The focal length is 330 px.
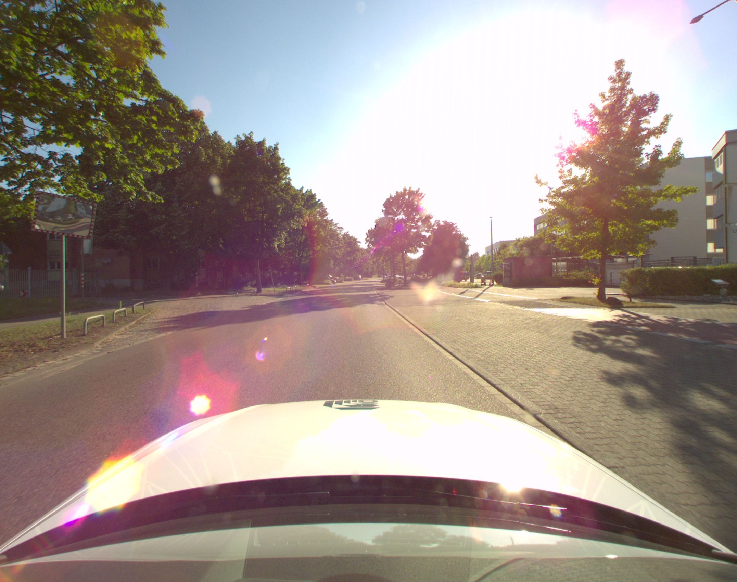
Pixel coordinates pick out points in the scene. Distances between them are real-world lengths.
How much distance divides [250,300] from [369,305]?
32.1 ft

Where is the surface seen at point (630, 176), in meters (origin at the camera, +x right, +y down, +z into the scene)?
(9.53, -4.16, 12.65)

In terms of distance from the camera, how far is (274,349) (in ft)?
22.4

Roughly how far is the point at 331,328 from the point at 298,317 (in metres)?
3.07

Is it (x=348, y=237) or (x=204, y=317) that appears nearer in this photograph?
(x=204, y=317)

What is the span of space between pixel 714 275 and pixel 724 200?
4.19 meters

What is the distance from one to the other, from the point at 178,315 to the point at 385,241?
23.9 metres

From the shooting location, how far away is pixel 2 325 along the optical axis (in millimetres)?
10005

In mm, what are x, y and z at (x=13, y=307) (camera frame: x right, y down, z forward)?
(-15391, 705, 13432)

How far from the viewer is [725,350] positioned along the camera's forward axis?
6.22 meters

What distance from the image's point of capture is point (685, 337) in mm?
7373

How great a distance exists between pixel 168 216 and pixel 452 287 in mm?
26407

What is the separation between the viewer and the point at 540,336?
8009 millimetres

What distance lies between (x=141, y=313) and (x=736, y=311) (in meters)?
20.4

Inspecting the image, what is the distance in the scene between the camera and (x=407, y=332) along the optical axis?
9.08 m

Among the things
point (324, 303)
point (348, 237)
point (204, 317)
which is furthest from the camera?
point (348, 237)

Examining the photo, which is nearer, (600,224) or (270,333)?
(270,333)

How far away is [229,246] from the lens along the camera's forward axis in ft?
119

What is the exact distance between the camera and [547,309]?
12799mm

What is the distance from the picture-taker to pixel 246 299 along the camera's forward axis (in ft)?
75.1

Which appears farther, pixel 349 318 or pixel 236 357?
pixel 349 318

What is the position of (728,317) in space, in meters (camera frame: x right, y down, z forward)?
(9.63, 0.68, 9.65)

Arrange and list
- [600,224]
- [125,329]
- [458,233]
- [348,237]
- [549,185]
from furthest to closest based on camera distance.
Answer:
1. [348,237]
2. [458,233]
3. [600,224]
4. [549,185]
5. [125,329]
